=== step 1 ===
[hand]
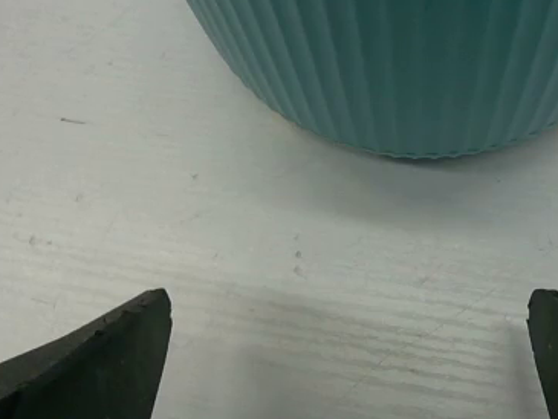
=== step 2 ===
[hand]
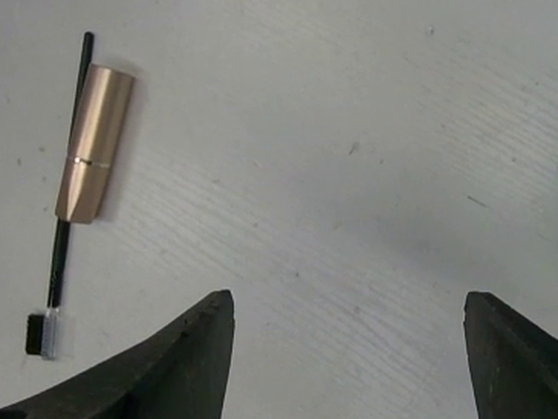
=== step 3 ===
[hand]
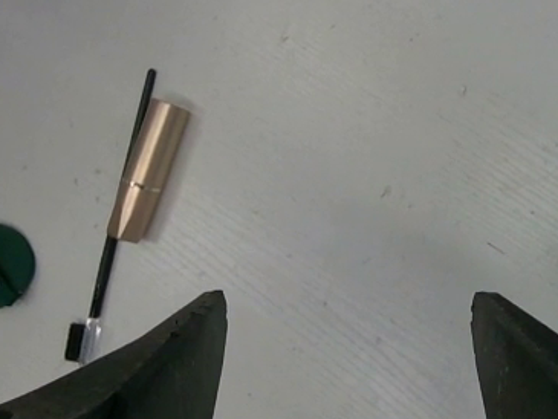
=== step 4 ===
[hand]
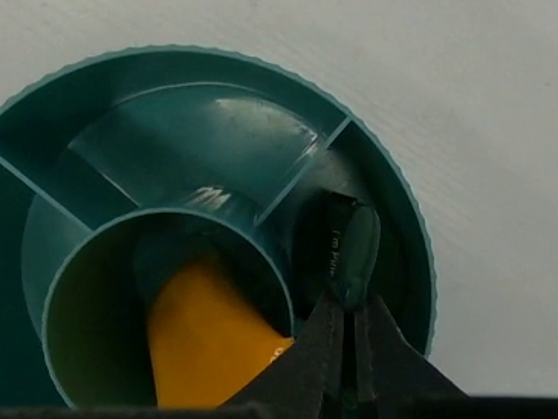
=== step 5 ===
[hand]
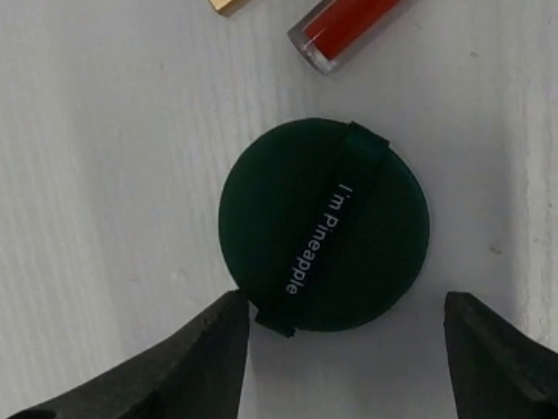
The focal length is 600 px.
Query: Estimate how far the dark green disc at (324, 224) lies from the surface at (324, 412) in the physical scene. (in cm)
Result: They're about 5.3 cm apart.
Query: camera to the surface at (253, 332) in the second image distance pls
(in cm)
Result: I'd say 30.3 cm.
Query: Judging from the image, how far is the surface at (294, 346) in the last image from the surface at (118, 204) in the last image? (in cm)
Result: Estimated: 5.6 cm.
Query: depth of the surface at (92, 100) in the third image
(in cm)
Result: Looks like 36.5 cm.
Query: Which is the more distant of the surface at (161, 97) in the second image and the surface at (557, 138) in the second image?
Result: Probably the surface at (161, 97) in the second image.
